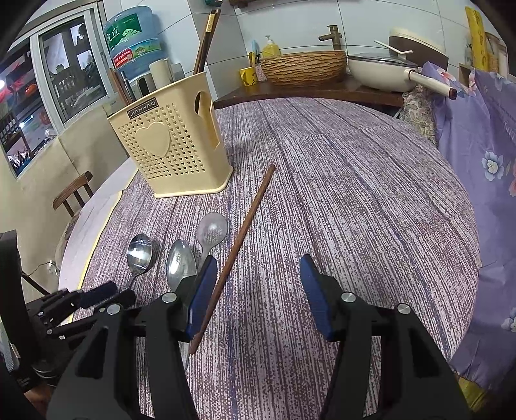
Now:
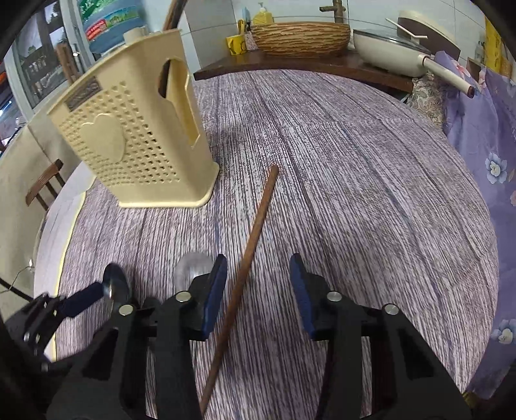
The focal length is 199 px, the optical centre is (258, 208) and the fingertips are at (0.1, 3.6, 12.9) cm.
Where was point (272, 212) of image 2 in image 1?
[268, 192]
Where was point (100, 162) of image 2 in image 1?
[146, 158]
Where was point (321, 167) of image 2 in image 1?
[306, 164]
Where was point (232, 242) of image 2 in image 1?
[239, 210]
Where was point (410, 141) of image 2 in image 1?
[384, 142]
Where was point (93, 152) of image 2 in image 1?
[142, 150]
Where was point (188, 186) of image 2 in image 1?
[211, 176]
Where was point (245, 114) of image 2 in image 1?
[253, 133]
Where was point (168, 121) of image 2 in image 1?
[200, 129]
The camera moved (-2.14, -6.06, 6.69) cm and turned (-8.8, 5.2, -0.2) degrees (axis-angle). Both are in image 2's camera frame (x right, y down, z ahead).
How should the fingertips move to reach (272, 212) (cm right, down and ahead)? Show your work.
In image 1: (268, 192)
Lens distortion: small
Without the rotation = (268, 192) rotated by (8.8, -5.2, 0.2) degrees = (250, 161)
Disparity in y = 161 − 212 = -51 px
Pixels from centre = 161 − 208 = -47 px
Depth = (focal length × move down − pixels from centre × move ahead) / disparity = (199 × (-6.06) − (-47) × 6.69) / (-51) = (-1205.94 − (-314.43)) / (-51) = -891.51 / (-51) = 17.5 cm
Right of the camera = (x − centre x) × depth / focal length = (272 − 258) × 17.5 / 199 = 1.2 cm
Down from the camera = (y − centre y) × depth / focal length = (212 − 208) × 17.5 / 199 = 0.4 cm
Offset = (right, down, depth) − fingertips = (1.2, 0.4, 17.5) − (0.1, 3.6, 12.9) = (1.1, -3.2, 4.6) cm
Between the fingers? no
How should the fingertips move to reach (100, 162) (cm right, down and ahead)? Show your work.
In image 1: (146, 158)
Lens distortion: noticeable, but triangulation still works here
Without the rotation = (146, 158) rotated by (8.8, -5.2, 0.2) degrees = (114, 119)
Disparity in y = 119 − 162 = -43 px
Pixels from centre = 119 − 208 = -89 px
Depth = (focal length × move down − pixels from centre × move ahead) / disparity = (199 × (-6.06) − (-89) × 6.69) / (-43) = (-1205.94 − (-595.41)) / (-43) = -610.53 / (-43) = 14.2 cm
Right of the camera ≈ -15.3 cm
Down from the camera ≈ -4.5 cm
Offset = (right, down, depth) − fingertips = (-15.3, -4.5, 14.2) − (0.1, 3.6, 12.9) = (-15.4, -8.1, 1.3) cm
Between the fingers? no
